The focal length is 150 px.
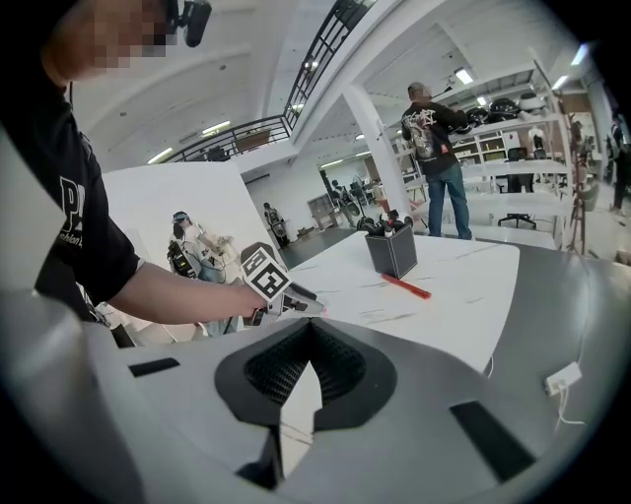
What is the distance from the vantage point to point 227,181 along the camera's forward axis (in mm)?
1958

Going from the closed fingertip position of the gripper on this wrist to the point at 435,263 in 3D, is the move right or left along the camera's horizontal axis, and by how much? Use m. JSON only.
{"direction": "right", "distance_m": 0.320}

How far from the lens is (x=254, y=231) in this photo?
2208mm

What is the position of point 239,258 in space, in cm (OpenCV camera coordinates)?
(-107.4, 14.1, 200.5)

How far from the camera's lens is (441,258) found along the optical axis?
1.062ft

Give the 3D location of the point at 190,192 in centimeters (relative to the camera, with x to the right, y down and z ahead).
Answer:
(-179.5, -82.1, 173.1)

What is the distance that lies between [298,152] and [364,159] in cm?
261.2

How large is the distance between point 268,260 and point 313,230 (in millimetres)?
4598

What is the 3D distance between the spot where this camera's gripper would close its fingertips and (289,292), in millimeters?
216

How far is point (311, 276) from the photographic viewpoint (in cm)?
56.2

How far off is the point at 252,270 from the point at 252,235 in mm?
2122

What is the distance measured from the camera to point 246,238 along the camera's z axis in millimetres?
2162

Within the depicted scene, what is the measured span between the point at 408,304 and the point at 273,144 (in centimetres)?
437.2

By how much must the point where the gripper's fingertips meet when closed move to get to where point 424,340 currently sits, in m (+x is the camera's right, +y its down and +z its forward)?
(0.182, 0.092, 0.075)

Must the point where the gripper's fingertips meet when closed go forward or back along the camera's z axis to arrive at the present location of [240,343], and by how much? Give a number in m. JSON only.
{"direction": "back", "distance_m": 0.043}

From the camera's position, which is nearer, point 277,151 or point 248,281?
point 248,281

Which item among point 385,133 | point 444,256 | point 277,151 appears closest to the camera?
point 444,256

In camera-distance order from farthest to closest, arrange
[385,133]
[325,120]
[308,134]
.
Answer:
[308,134] → [325,120] → [385,133]

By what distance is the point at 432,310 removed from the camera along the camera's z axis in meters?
0.219

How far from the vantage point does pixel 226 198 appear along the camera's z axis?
198.0 cm

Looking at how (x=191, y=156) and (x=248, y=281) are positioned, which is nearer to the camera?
(x=248, y=281)

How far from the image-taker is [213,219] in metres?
1.929

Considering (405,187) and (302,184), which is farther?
(302,184)

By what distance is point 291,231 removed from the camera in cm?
462.2

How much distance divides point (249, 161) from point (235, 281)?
292.7cm

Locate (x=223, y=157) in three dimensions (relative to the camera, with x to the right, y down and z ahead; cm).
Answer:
(-246.0, -246.9, 331.1)

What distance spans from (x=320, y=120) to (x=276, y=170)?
2257mm
